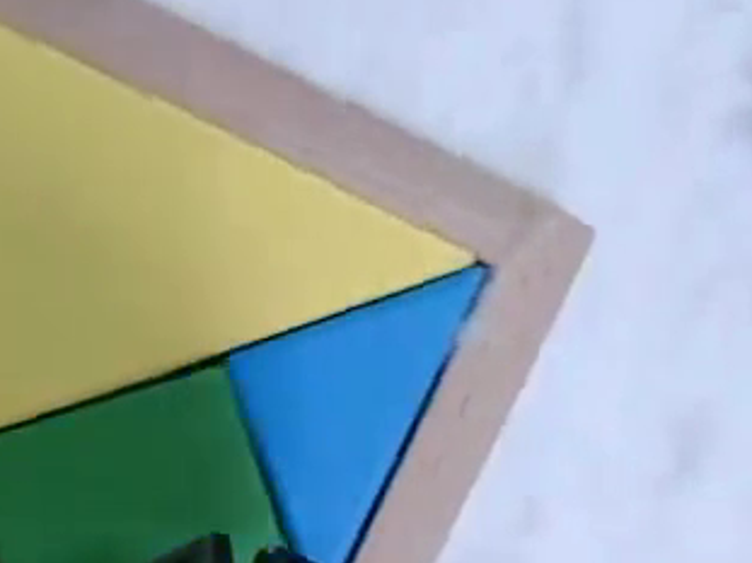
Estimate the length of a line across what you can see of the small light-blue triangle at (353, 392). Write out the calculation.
Physical span ~ 2.3 cm
Opposite edges: (257, 344), (415, 423)
Apparent span = sqrt((415 - 257)**2 + (423 - 344)**2) = 177 px
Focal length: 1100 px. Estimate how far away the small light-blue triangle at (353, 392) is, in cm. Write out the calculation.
Depth = focal length * physical span / apparent span = 1100 * 2.3 / 177 = 14.3 cm
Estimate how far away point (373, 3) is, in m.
0.15
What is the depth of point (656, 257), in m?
0.15
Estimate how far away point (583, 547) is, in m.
0.16
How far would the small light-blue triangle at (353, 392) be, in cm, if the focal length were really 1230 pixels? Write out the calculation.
Depth = focal length * physical span / apparent span = 1230 * 2.3 / 177 = 16.0 cm
